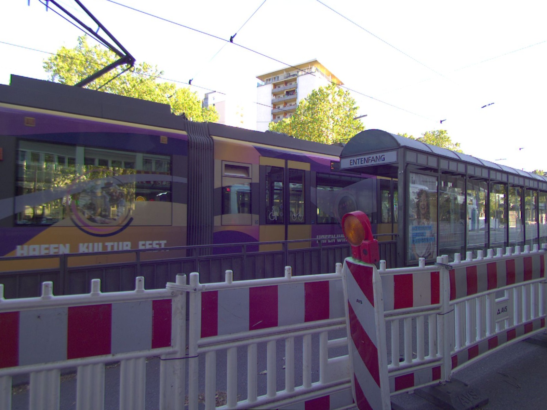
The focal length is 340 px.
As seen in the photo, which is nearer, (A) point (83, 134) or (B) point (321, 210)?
(A) point (83, 134)

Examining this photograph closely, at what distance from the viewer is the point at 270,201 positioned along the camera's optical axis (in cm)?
750

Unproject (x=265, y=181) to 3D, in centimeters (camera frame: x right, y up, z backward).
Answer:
(-19, 48, -737)

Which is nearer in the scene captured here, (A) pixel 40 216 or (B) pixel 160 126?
(A) pixel 40 216

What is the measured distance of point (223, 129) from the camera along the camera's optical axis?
278 inches

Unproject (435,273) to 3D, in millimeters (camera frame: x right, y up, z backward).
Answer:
(3557, -1454, -7536)

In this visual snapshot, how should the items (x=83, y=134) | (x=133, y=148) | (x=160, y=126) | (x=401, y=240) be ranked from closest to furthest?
(x=83, y=134) < (x=133, y=148) < (x=160, y=126) < (x=401, y=240)

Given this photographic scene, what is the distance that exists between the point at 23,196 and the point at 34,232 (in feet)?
1.74

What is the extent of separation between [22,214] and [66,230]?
2.03ft

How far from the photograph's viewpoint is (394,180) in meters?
6.83

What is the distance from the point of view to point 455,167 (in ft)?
27.1

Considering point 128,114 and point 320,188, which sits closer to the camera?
point 128,114

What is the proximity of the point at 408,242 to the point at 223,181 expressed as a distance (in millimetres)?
3951

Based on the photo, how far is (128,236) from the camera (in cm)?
565

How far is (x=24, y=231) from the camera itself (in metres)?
4.79

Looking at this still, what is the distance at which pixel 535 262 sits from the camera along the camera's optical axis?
4015 millimetres

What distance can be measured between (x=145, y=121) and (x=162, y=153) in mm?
630

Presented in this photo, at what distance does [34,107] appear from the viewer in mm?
5021

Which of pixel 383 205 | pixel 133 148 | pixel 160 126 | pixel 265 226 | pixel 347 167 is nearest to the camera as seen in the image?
pixel 133 148

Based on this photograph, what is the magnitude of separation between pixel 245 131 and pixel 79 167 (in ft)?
11.2

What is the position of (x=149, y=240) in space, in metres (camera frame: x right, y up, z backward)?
(-2.19, -0.59, -5.85)

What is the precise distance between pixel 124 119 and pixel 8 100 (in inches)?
64.2

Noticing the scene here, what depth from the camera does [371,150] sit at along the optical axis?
7300 millimetres
